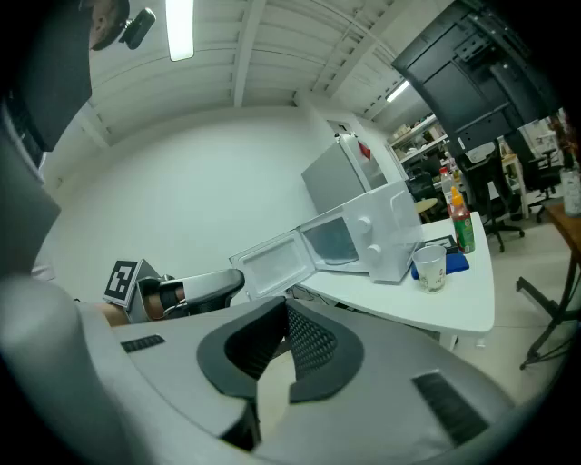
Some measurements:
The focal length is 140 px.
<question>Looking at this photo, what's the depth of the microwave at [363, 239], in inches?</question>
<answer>13.5 in</answer>
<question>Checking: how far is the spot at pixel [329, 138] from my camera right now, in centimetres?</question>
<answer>157.2 cm</answer>
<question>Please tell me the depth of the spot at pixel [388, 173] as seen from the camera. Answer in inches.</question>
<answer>89.4 in</answer>
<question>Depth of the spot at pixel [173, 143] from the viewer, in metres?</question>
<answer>1.056 m</answer>
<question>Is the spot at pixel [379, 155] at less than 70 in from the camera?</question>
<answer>nope</answer>
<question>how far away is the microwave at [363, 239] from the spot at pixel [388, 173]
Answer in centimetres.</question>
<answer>285.7 cm</answer>
